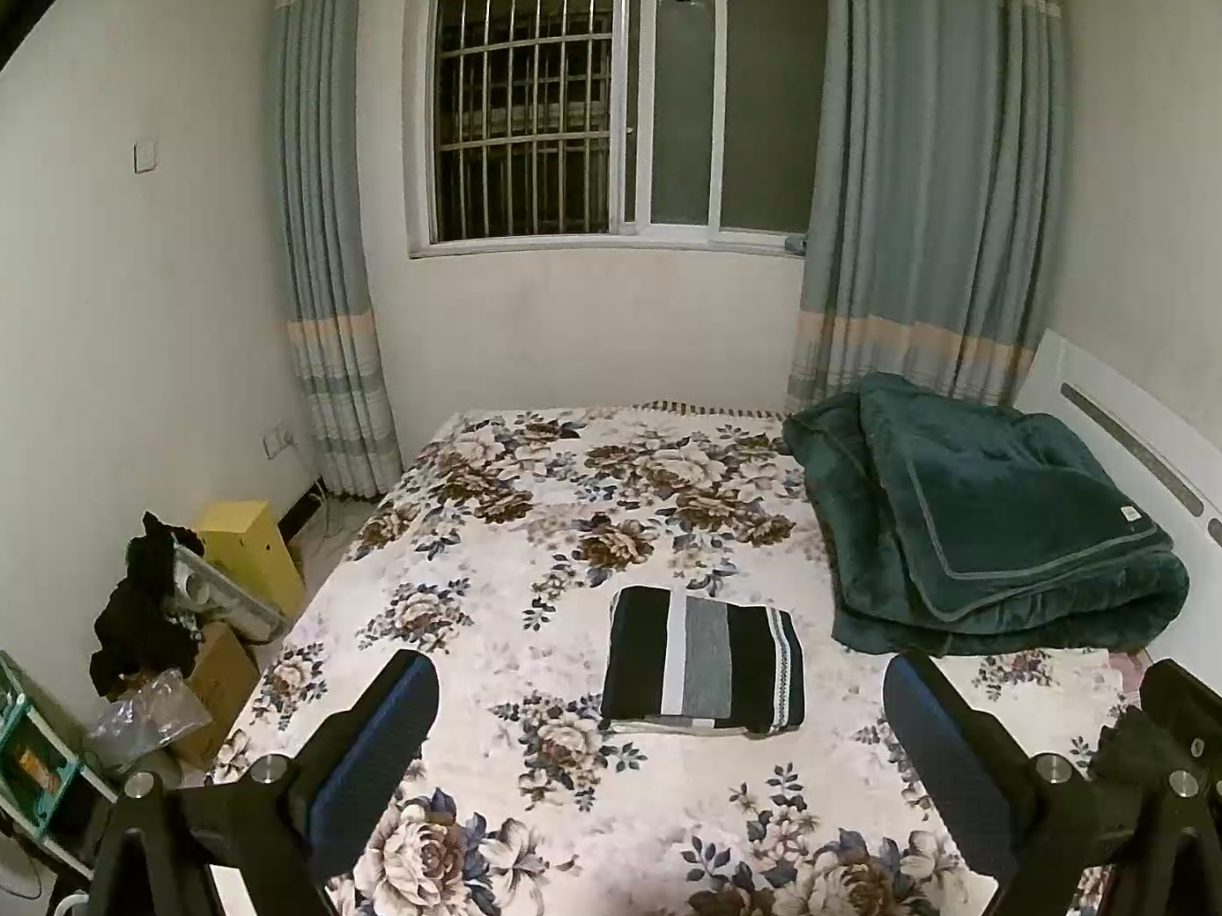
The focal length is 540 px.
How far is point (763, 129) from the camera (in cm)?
140.4
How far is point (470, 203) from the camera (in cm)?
169.1
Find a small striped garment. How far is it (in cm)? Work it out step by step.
Location: (691, 661)
Opposite edges: (609, 657), (801, 664)
Size in the image = sqrt((801 - 609)^2 + (664 - 657)^2) = 192 px
Physical size ≈ 29.7 cm
Distance = focal length * physical size / size in the image = 540 * 29.7 / 192 = 83.5 cm
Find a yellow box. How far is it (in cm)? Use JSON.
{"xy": [240, 535], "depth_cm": 127.7}
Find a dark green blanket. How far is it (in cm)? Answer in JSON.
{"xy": [974, 527], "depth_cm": 79.9}
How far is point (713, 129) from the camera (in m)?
1.421
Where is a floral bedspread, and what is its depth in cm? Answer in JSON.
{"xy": [554, 876], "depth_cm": 55.4}
